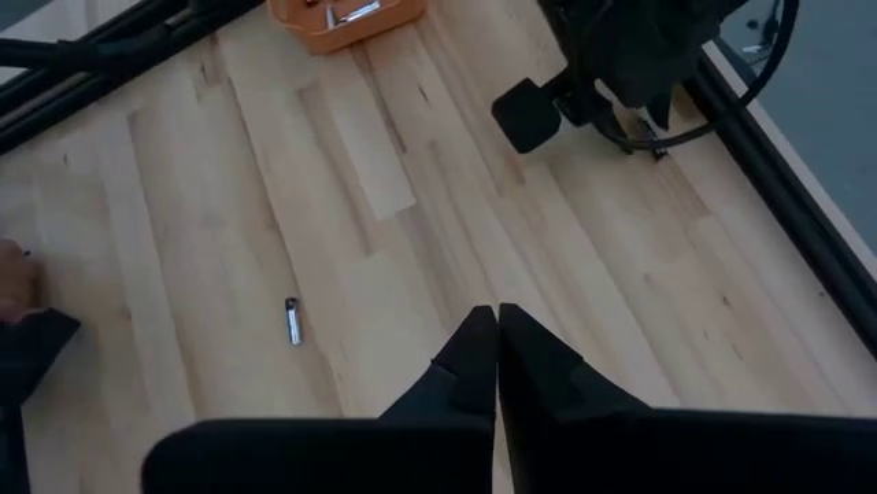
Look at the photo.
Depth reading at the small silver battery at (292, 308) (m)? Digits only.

0.410

